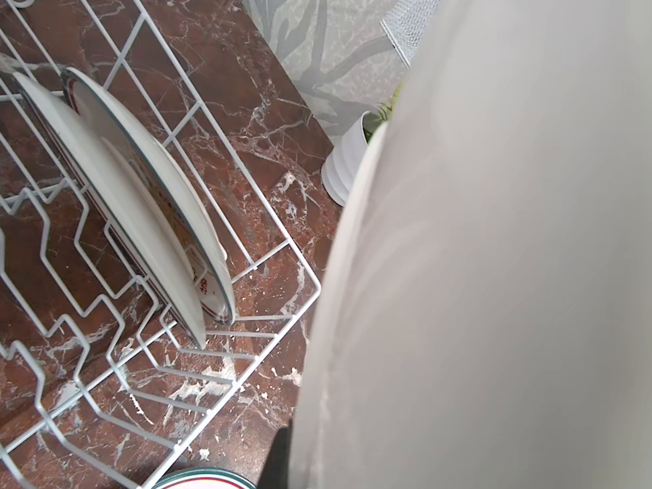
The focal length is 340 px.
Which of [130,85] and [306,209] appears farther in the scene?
[306,209]

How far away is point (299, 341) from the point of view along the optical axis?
0.440 metres

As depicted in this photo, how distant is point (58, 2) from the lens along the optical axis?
1.246 feet

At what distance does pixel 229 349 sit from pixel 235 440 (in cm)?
8.5

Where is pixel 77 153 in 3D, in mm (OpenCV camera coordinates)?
(-116, -40, 157)

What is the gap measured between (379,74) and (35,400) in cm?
67.2

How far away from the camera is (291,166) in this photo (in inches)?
22.14

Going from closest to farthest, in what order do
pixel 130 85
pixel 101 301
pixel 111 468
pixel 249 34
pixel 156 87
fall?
pixel 111 468 → pixel 101 301 → pixel 130 85 → pixel 156 87 → pixel 249 34

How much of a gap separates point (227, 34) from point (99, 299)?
471 mm

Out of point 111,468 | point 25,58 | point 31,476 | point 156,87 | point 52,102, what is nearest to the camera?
point 52,102

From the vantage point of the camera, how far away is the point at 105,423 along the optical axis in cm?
26.7

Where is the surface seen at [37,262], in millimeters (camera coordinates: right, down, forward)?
(-240, 15, 275)

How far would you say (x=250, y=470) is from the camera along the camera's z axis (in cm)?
33.6

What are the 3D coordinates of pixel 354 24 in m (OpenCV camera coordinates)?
(0.052, -0.384, 0.648)

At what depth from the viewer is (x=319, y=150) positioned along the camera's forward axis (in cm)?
64.2

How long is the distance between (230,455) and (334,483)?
0.311m

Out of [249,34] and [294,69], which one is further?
[294,69]

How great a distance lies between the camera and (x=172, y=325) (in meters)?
0.331

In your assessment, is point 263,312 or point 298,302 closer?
point 263,312

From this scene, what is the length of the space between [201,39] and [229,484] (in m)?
0.557

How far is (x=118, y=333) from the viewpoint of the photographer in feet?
0.971

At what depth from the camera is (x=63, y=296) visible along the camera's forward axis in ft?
0.914

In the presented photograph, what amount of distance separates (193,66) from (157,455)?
461mm
